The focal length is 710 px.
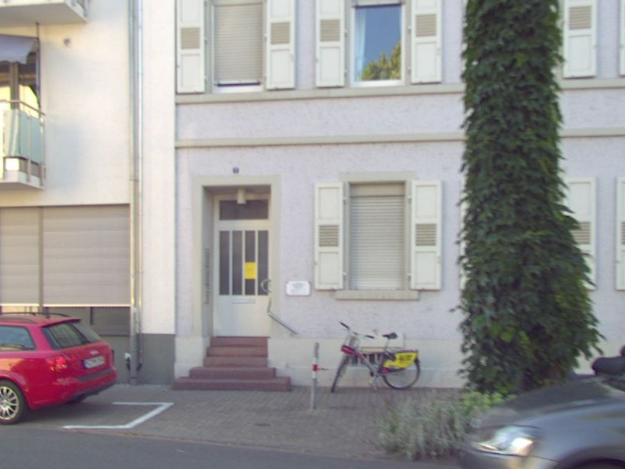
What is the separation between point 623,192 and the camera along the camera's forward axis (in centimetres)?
1231

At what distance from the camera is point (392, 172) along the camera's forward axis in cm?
1275

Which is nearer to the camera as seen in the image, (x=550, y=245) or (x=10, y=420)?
(x=550, y=245)

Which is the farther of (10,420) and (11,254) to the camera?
(11,254)

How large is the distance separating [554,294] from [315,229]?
6.02 metres

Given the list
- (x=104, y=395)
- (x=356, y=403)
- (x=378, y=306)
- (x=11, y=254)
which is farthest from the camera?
(x=11, y=254)

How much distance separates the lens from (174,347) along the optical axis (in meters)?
12.8

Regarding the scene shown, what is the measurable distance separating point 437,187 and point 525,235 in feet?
17.0

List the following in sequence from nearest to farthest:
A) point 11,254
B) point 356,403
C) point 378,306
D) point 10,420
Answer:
point 10,420 → point 356,403 → point 378,306 → point 11,254

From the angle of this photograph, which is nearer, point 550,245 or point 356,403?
point 550,245

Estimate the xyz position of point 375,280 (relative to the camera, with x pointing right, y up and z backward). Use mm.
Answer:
(1120, -808, -12788)

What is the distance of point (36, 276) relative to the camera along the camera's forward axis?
44.1 feet

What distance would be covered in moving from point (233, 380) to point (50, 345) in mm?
3576

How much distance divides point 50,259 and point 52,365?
181 inches

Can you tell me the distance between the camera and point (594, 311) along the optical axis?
289 inches

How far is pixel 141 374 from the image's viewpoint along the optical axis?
12.8 metres

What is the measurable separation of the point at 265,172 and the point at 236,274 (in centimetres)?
202

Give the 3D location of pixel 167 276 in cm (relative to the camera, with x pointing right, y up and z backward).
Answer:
(-267, -74, -1290)

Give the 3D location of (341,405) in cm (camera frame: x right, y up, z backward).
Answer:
(47, -270, -1144)

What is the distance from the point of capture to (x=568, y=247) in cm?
746

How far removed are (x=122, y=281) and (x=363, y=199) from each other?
4731 mm

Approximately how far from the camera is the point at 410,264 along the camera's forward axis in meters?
12.6

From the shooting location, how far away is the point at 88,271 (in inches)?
524
